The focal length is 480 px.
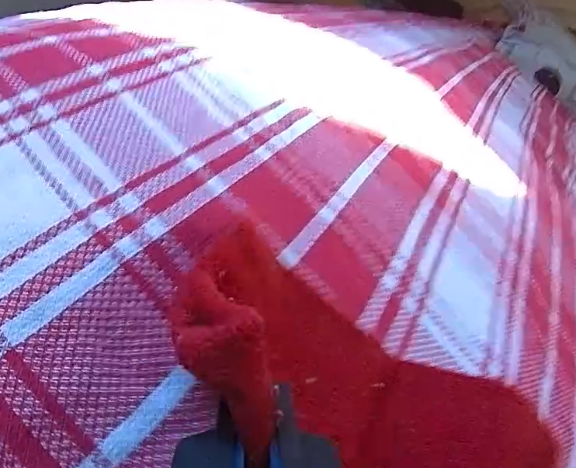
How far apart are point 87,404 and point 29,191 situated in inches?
2.87

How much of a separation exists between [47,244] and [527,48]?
1040 millimetres

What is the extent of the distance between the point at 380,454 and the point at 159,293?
0.280 feet

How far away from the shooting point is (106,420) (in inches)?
4.33

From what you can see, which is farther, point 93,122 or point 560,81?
point 560,81

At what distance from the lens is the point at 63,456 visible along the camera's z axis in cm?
9.8

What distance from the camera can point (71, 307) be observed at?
0.12 m

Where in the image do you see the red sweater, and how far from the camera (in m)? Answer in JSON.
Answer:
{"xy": [438, 421], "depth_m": 0.147}

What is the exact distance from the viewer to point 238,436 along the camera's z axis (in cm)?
9.4

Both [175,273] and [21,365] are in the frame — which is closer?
[21,365]

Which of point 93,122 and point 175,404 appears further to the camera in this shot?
point 93,122

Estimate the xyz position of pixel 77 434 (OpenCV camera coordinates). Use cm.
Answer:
(-5.2, 5.0, 10.3)

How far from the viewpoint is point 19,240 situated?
127 mm

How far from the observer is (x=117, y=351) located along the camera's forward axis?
12.3 cm

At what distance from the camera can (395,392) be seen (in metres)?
0.15

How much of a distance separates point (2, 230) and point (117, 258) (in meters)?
0.04

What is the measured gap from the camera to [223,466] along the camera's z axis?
0.08 meters

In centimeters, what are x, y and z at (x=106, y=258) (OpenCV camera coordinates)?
(-5.5, 0.7, 13.9)
